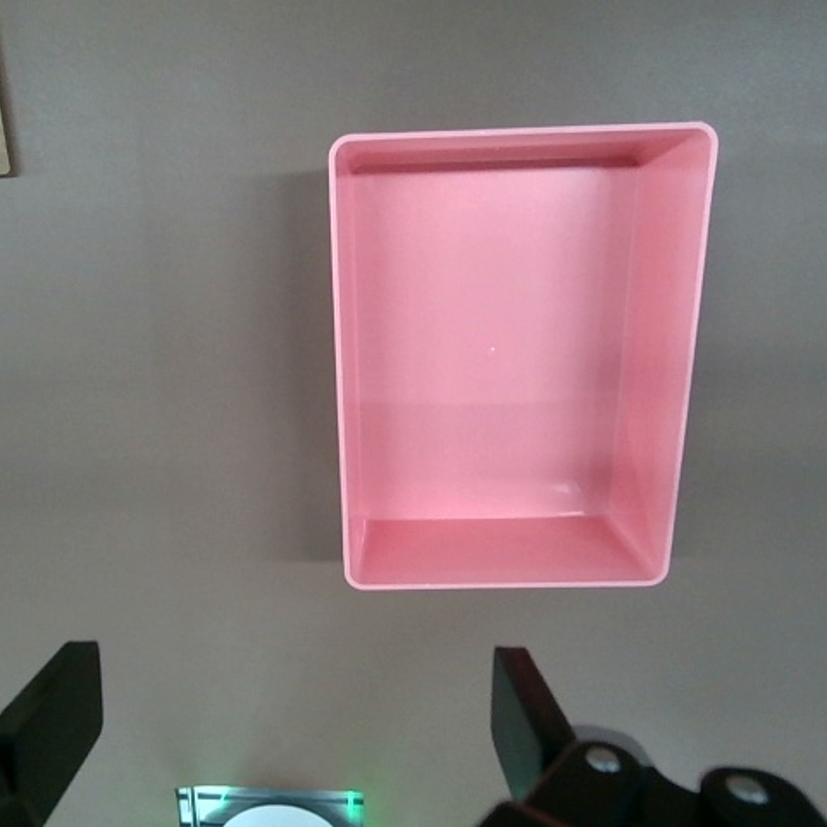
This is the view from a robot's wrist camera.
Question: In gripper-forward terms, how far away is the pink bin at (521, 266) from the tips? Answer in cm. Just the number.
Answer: 38.0

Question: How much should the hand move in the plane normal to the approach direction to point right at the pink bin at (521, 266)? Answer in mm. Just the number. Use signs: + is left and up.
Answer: (-152, 135)

